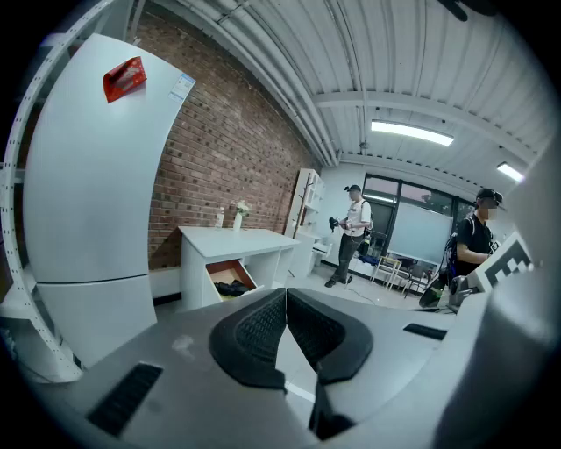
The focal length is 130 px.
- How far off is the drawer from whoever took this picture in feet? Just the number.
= 2.8
